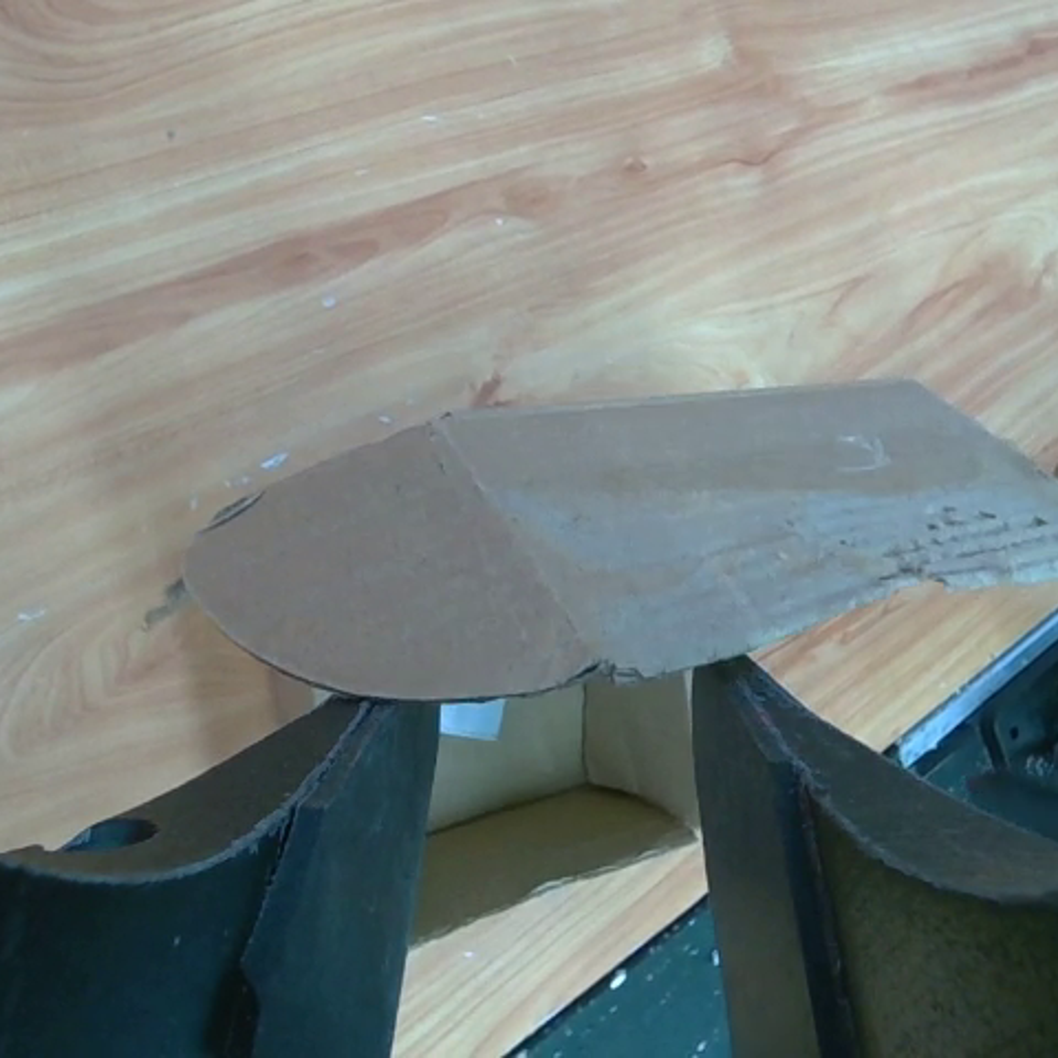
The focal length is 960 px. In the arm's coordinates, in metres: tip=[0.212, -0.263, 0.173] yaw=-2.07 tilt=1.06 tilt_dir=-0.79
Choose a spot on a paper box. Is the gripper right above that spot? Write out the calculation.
Paper box: at (532, 556)
Spot straight below the gripper: (563, 649)
Error right in the image ~ -0.012 m
Error up in the image ~ 0.013 m
Image right, in the arm's axes = (cos(yaw), sin(yaw)) = (cos(-2.07), sin(-2.07)) = (-0.479, -0.878)
Image up, in the arm's axes = (-sin(yaw), cos(yaw)) = (0.878, -0.479)
Move = error right * image right + error up * image up = -0.012 * (-0.479, -0.878) + 0.013 * (0.878, -0.479) = (0.017, 0.004) m
Target = tip + move = (0.212, -0.263) + (0.017, 0.004) = (0.229, -0.259) m
Distance to move = sqrt(0.017**2 + 0.004**2) = 0.017 m
Lined up (within 0.02 m)? 0.017 < 0.02, so yes
